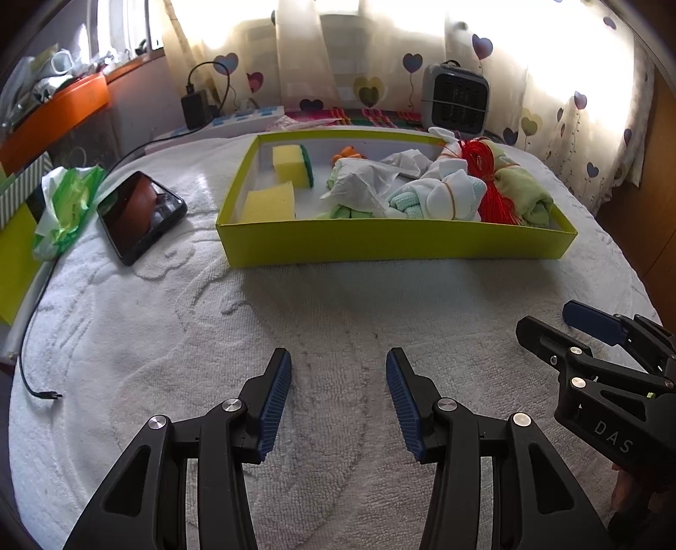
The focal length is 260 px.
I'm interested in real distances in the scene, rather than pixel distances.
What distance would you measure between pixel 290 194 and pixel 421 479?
17.0 cm

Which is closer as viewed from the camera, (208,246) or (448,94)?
(208,246)

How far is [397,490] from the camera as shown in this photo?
0.086m

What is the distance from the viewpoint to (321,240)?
142 mm

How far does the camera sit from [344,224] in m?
0.133

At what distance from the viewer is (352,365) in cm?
12.5

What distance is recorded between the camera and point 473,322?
0.139 metres

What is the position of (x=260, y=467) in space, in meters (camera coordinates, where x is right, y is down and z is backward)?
(-0.034, 0.079, -0.092)

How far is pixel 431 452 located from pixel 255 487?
0.256ft

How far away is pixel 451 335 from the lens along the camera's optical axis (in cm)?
13.4

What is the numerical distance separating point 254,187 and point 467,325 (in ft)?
0.653

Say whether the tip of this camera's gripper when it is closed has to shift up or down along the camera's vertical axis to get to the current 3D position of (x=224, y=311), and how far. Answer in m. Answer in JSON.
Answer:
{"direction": "up", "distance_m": 0.021}

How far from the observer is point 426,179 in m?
0.160

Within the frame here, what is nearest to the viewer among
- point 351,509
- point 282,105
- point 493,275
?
point 351,509

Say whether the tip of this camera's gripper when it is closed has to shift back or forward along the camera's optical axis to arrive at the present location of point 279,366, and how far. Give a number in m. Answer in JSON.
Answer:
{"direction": "back", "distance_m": 0.028}

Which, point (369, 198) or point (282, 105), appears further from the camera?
point (282, 105)

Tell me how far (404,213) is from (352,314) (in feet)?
0.243

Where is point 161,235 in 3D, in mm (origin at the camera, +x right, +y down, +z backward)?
(-145, -43, -177)

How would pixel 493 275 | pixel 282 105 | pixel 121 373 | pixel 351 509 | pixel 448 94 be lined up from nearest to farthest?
pixel 351 509
pixel 121 373
pixel 493 275
pixel 448 94
pixel 282 105

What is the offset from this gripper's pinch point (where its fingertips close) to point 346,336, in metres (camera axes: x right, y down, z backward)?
(0.005, -0.009, -0.004)

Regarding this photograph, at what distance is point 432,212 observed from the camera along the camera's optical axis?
0.153 m

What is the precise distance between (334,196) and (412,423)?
0.133 meters

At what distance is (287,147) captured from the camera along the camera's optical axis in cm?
19.5

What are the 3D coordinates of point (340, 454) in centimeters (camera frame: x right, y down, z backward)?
(0.1, 7.3, -9.8)

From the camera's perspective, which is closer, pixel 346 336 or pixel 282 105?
pixel 346 336

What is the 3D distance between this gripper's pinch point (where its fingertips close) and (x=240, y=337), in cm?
5.2
